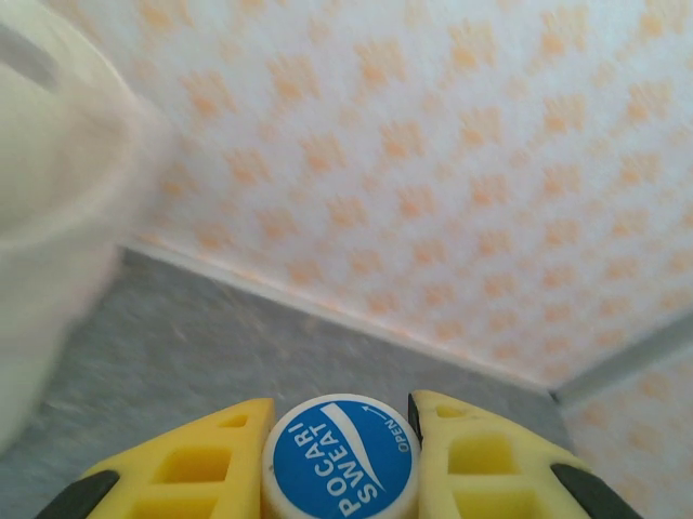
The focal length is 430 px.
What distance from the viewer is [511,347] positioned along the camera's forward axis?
798 millimetres

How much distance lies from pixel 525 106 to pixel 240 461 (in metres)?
0.518

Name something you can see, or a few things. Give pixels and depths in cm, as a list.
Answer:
- blue Pocari Sweat cap (342,458): 7.1 cm

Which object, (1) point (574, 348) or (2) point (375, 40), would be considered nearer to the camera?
(2) point (375, 40)

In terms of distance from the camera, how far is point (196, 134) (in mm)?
494

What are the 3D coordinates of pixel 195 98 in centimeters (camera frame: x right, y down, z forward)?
(-16.0, -17.8, 46.6)

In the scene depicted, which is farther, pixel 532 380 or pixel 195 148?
pixel 532 380

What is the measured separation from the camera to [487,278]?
0.671m

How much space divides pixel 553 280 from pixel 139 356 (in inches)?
23.84

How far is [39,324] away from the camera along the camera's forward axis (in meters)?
0.214

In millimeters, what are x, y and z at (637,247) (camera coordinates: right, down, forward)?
(445, -20, 634)

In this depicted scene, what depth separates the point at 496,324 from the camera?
751 mm

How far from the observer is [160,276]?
549 millimetres

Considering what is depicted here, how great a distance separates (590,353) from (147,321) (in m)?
0.786

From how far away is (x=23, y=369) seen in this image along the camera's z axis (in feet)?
1.244

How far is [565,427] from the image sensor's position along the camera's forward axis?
81.0 cm

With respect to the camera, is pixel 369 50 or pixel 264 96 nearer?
pixel 369 50

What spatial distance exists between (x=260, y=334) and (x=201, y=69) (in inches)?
12.95
